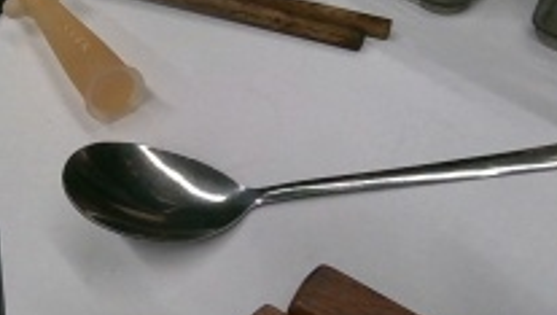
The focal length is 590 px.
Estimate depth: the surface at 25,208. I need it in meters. 0.169 m
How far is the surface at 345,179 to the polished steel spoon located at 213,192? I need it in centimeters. 3.8 cm
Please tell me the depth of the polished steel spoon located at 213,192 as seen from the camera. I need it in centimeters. 16.2 cm
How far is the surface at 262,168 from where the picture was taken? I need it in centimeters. 17.6 cm
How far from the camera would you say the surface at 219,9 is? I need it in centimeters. 22.8 cm
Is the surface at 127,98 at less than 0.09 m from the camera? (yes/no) No
